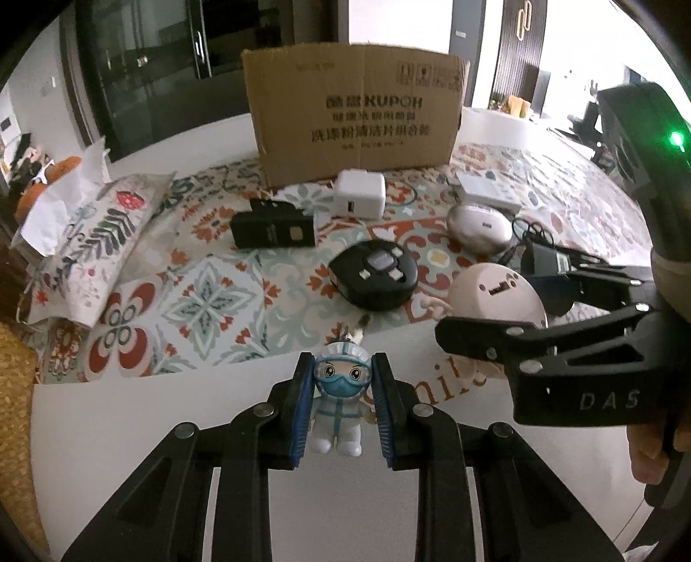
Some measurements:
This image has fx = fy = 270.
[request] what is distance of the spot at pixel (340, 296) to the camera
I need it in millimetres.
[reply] I'd estimate 184 millimetres.
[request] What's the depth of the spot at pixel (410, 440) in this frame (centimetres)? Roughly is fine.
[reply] Looks like 7 centimetres.
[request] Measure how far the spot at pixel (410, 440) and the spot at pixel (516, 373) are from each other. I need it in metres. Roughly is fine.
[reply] approx 0.04 metres
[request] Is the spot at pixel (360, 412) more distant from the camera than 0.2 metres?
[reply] no
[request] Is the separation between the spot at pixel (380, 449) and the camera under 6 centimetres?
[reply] no
